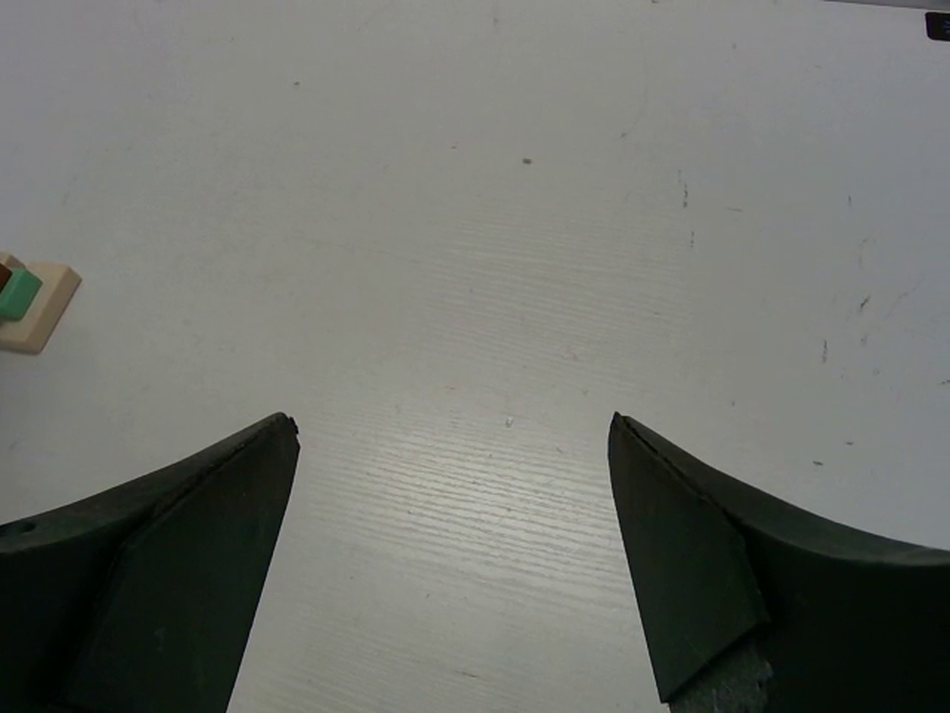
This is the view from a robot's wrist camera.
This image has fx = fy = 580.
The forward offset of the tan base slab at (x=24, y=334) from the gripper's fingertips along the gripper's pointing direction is 16 centimeters.
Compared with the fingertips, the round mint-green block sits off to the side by 29 centimeters to the left.
